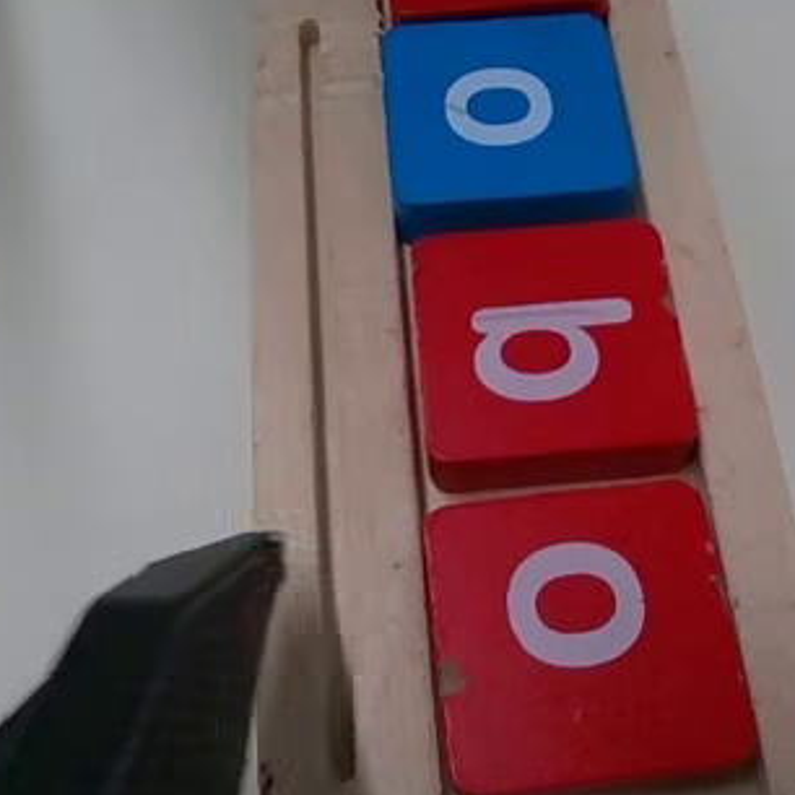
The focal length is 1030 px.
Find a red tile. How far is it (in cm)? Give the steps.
Position in the image: (554, 378)
Edges: (418, 366), (680, 344)
Span in the image = √((680 - 418)² + (366 - 344)²) = 263 px
Real span ≈ 2.9 cm
Depth = focal length · real span / span in the image = 1030 · 2.9 / 263 = 11.4 cm
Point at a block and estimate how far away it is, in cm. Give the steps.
Position in the image: (585, 637)
Edges: (568, 492), (607, 789)
Span in the image = √((607 - 568)² + (789 - 492)²) = 300 px
Real span ≈ 2.9 cm
Depth = focal length · real span / span in the image = 1030 · 2.9 / 300 = 10.0 cm
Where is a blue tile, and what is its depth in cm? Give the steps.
Position in the image: (502, 105)
Edges: (392, 134), (624, 108)
Span in the image = √((624 - 392)² + (134 - 108)²) = 233 px
Real span ≈ 2.9 cm
Depth = focal length · real span / span in the image = 1030 · 2.9 / 233 = 12.8 cm
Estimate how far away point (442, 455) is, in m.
0.106
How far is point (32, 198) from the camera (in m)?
0.142
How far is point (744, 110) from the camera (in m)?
0.149
